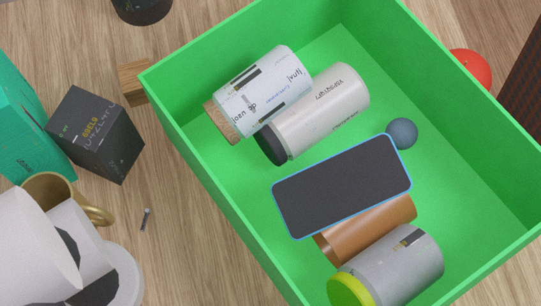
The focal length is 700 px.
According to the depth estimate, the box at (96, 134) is 83.7 centimetres from the camera.
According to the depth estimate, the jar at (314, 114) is 87.9 centimetres from the camera.
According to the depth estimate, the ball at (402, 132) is 89.4 centimetres from the camera.
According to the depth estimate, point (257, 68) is 83.6 centimetres from the camera.
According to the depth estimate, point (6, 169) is 83.3 centimetres from the camera.
